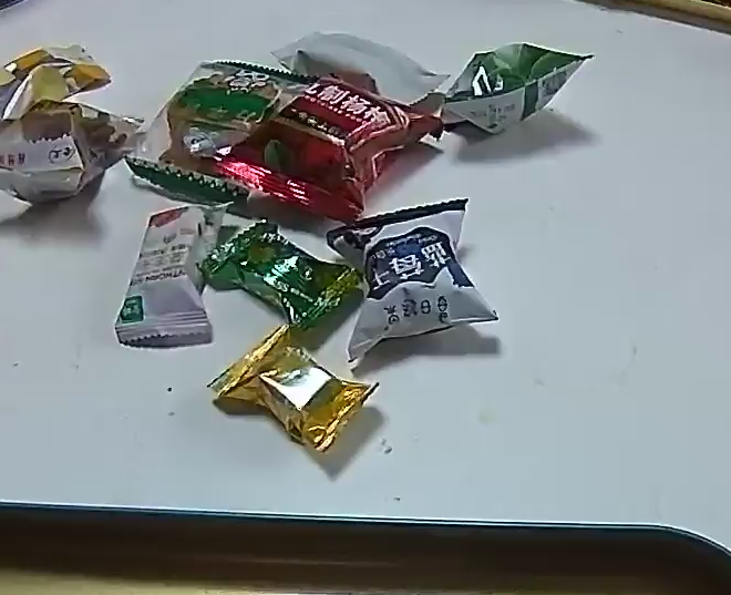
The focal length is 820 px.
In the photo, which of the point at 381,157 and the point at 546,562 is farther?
the point at 381,157

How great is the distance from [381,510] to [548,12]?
0.31m

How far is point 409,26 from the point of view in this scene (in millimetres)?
430

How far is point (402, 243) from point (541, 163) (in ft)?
0.33

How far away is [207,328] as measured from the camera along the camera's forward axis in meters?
0.30

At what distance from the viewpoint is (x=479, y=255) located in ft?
1.04

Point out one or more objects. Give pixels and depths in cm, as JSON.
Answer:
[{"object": "white tabletop", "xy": [702, 265], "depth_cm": 30.8}]

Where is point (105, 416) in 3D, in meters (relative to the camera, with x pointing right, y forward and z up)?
(-0.092, 0.280, -0.040)

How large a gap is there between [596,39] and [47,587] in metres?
0.37

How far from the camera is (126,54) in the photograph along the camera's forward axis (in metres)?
0.43

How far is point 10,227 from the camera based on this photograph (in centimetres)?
35.1

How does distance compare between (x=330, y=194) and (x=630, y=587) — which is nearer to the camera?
(x=630, y=587)

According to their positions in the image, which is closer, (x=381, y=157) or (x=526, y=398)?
(x=526, y=398)

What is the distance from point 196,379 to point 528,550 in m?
0.14

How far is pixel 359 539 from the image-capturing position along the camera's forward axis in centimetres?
21.2

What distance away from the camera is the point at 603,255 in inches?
12.33

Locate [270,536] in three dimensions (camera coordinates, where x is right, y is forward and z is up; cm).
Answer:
(-2.6, 21.5, -6.4)

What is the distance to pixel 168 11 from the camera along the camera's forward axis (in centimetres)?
46.3
